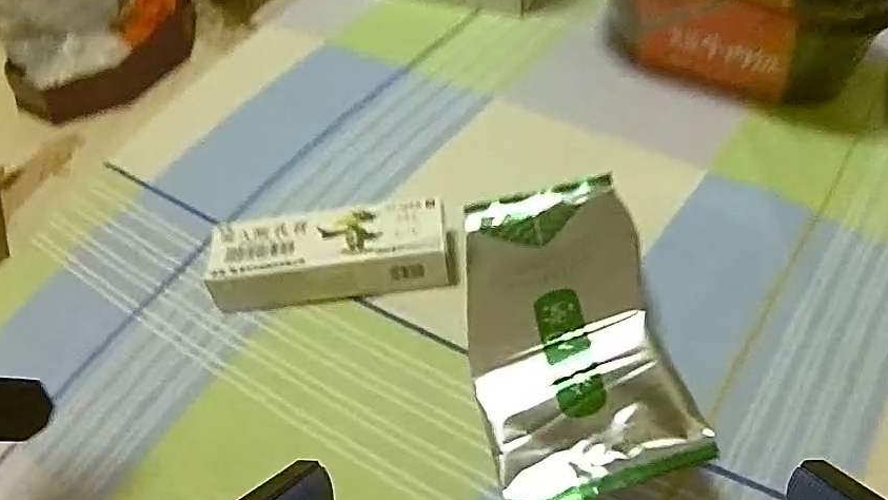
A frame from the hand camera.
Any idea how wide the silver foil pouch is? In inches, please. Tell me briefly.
Roughly 2.8 in.
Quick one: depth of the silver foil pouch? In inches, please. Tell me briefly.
It's 11.5 in away.
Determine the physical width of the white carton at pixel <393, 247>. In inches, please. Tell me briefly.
It's about 1.8 in across.
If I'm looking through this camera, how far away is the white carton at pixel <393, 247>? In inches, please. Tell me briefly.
Close to 15.1 in.
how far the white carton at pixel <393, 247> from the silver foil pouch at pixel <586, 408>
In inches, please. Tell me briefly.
approx 5.7 in
